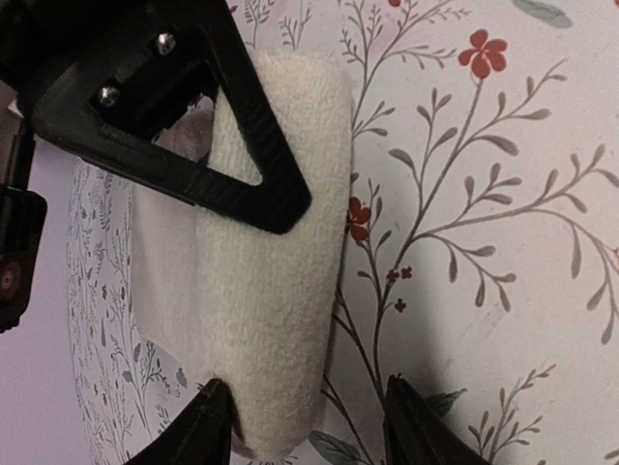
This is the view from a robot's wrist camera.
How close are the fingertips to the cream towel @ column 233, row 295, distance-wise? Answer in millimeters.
Something like 39 millimeters.

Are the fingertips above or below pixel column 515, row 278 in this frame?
The fingertips appear below pixel column 515, row 278 in the frame.

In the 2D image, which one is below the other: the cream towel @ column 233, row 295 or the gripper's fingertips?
The gripper's fingertips appear below the cream towel @ column 233, row 295 in the 2D image.

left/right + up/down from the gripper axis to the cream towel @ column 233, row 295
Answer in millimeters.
Move the gripper 21 millimeters left and 30 millimeters up.

